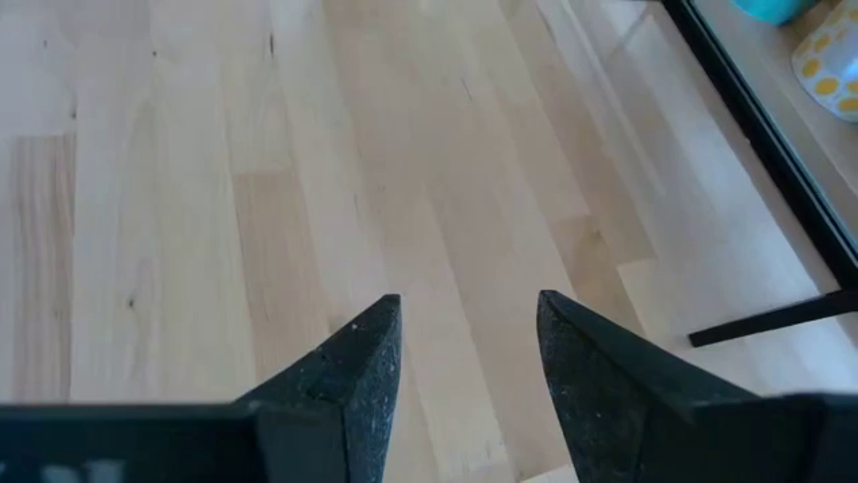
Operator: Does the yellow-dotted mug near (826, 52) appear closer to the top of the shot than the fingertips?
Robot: yes
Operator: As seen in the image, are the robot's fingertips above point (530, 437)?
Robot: yes
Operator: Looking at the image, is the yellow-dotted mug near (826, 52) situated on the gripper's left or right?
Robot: right
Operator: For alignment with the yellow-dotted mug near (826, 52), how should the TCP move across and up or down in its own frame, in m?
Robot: 0.218 meters to the right and 0.071 meters up
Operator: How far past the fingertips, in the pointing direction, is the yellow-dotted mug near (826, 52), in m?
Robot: approximately 0.175 meters
